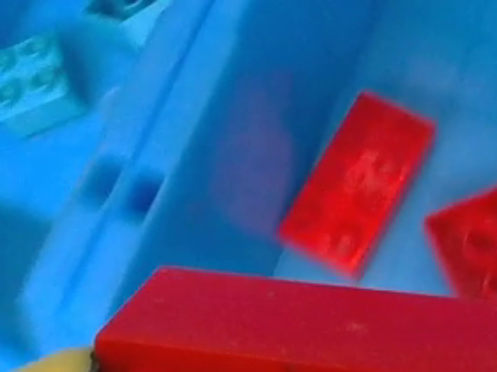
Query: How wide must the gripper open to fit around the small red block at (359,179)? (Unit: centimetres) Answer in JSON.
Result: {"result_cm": 3.3}
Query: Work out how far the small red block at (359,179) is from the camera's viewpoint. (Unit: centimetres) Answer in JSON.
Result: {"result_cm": 25.0}
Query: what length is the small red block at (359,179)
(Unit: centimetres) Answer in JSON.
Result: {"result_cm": 6.2}
